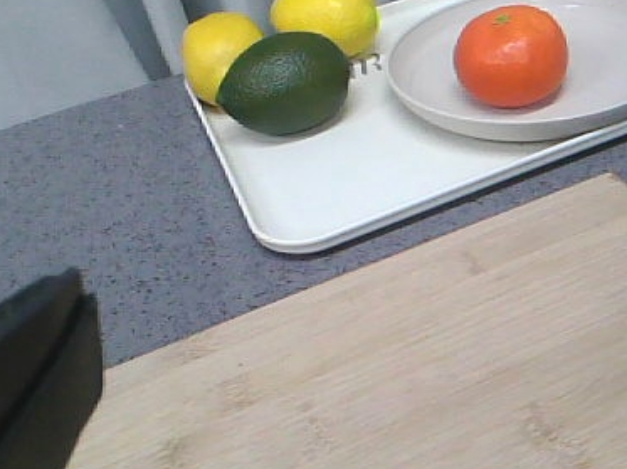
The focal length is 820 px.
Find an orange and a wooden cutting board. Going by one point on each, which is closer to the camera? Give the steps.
Orange: pixel (510, 54), depth ≈ 49.2 cm
Wooden cutting board: pixel (461, 404), depth ≈ 33.0 cm
Comparison: 33.0 < 49.2
Closer to the camera: wooden cutting board
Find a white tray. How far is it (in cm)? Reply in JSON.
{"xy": [320, 189], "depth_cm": 48.7}
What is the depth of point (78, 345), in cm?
9.2
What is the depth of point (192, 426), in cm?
33.8
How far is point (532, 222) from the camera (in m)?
0.416
